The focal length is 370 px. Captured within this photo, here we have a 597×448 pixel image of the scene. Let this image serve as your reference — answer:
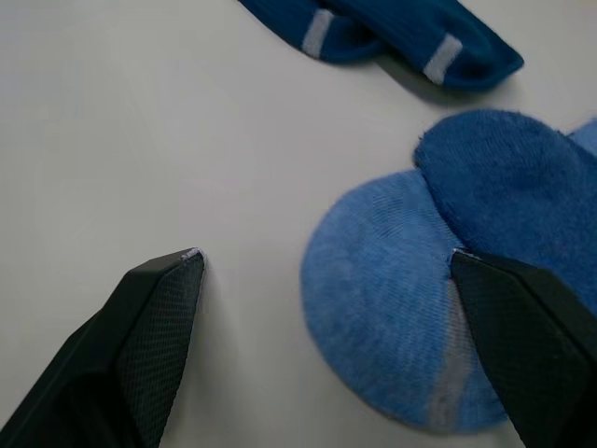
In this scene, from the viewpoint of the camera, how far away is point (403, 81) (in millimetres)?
155

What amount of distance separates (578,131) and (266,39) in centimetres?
14.1

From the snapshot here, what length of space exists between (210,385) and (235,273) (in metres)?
0.029

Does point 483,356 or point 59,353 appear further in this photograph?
point 483,356

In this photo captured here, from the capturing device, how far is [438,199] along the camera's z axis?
114 millimetres

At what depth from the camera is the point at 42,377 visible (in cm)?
5.7

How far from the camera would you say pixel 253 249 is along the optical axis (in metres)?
0.106

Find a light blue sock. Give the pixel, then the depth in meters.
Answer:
(382, 317), 0.094 meters

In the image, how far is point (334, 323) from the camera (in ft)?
0.315

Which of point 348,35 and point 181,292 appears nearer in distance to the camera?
point 181,292

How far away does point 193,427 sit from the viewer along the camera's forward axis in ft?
0.282

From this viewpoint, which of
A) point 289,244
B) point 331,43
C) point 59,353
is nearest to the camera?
point 59,353

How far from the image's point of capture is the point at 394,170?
12.6cm

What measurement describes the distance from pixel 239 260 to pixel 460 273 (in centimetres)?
6.1

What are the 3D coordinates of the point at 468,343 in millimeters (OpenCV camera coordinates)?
(43, 30, 93)

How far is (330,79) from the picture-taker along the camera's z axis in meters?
0.148

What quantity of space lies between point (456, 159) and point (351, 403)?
0.268 feet

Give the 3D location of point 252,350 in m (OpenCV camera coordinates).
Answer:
(-0.012, 0.033, 0.095)
